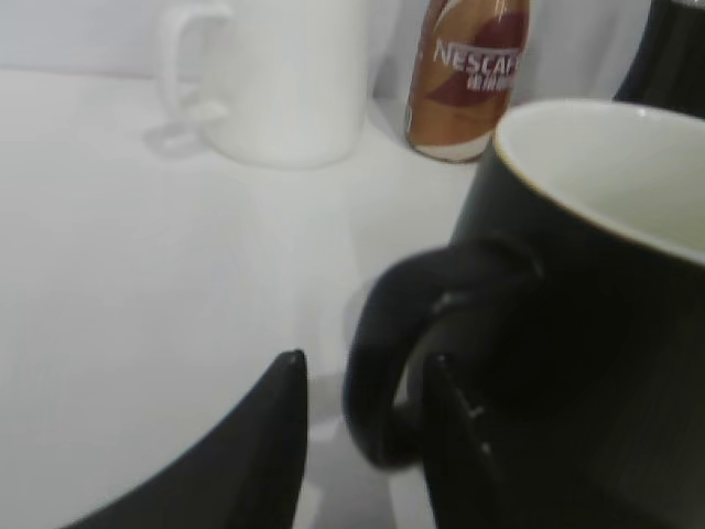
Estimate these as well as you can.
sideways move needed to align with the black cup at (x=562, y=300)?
0.035 m right to line up with the black cup at (x=562, y=300).
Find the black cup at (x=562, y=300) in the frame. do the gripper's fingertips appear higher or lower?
The gripper's fingertips are lower in the frame.
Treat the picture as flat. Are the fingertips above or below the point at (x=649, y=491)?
The fingertips appear above the point at (x=649, y=491) in the picture.
